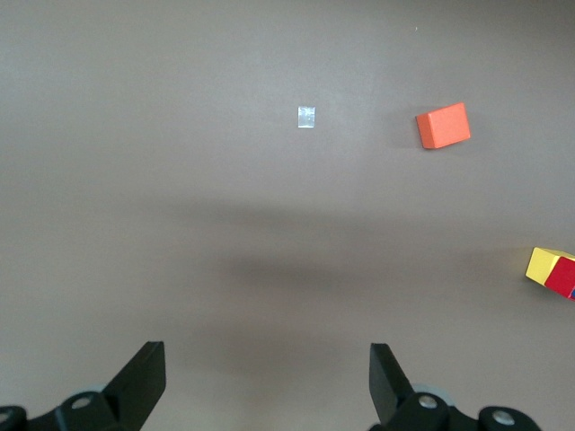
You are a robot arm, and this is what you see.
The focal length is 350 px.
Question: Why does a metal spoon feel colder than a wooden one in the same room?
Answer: Metal conducts heat away from your hand faster than wood does, so it feels colder at the same temperature.

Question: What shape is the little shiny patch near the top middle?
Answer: Roughly square

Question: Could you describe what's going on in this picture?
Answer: A camera looks down on a plain grey surface, with the two black fingers of a gripper reaching in from the bottom. An orange block sits at the upper right, and a block with yellow, red and a bit of blue is partly cut off at the right edge. There is also a small, shiny, squarish patch near the top middle.

Question: Of the two, the spot at (234, 412) and the yellow cube seen at (541, 266), which is closest to the camera? Reply in plain English.
Answer: The yellow cube seen at (541, 266), by the look of it.

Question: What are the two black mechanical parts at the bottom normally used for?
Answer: Gripping and picking things up

Question: I need the actual distance from the spot at (135, 259) to the spot at (166, 280), not the on-screen one. Tell me briefly.
Answer: About 62 millimetres apart.

